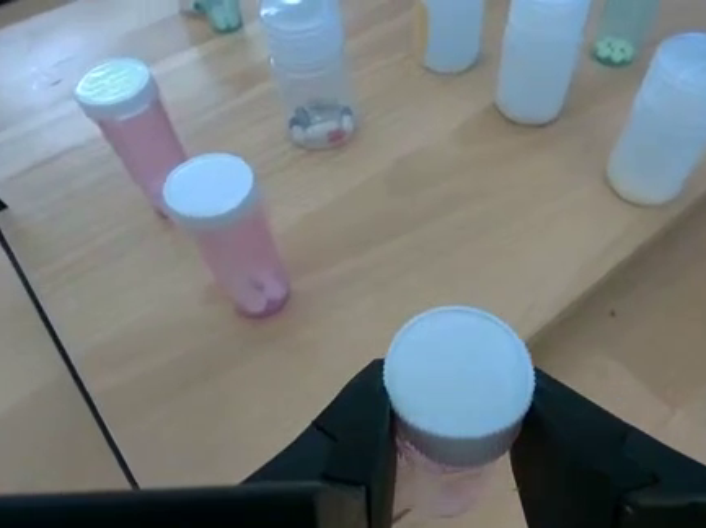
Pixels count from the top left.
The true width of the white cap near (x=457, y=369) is 0.025 m.
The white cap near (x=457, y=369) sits 0.093 m from the camera.
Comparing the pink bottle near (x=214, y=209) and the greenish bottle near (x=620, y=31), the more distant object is the greenish bottle.
